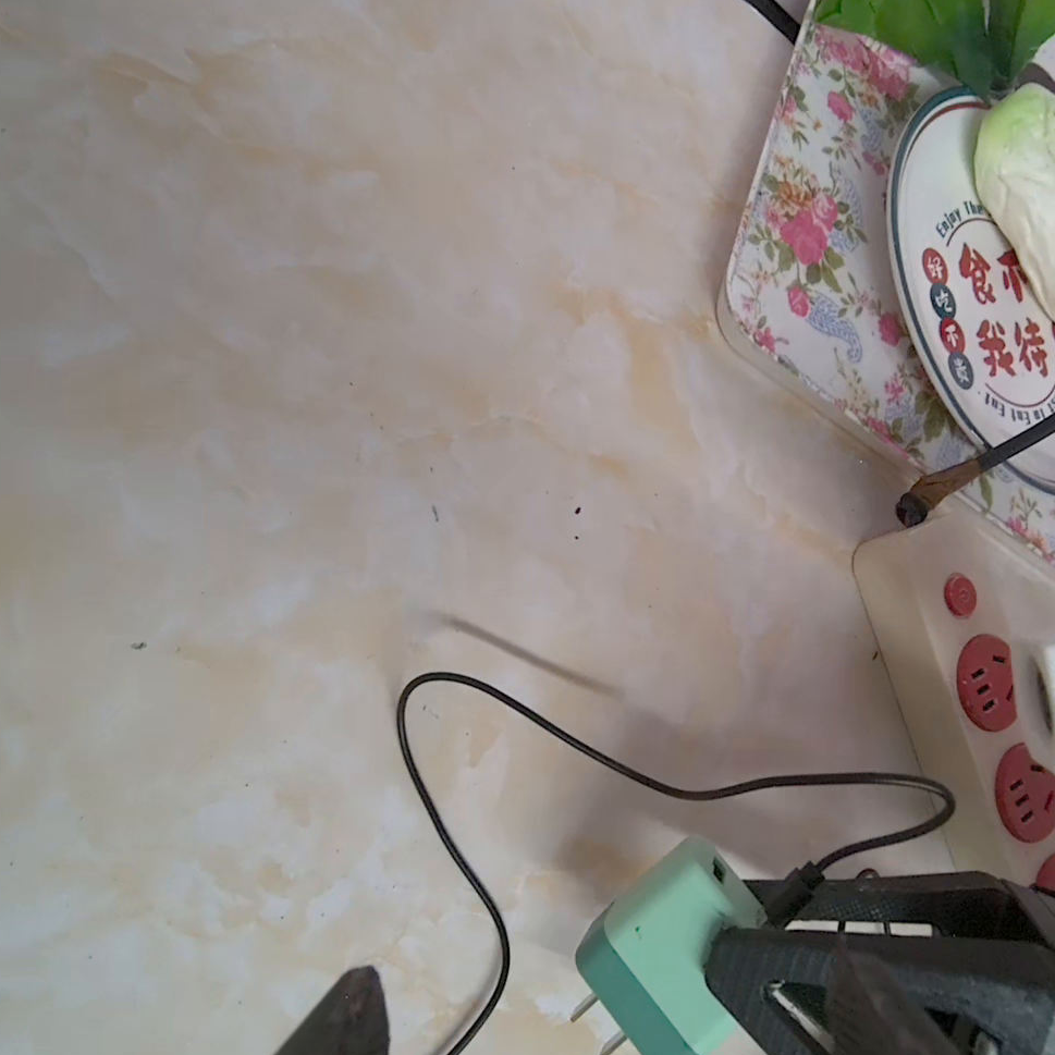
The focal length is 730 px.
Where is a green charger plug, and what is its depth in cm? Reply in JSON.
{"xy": [640, 958], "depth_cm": 19.0}
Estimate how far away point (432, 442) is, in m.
0.241
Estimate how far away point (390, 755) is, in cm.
21.9
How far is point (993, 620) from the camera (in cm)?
30.4
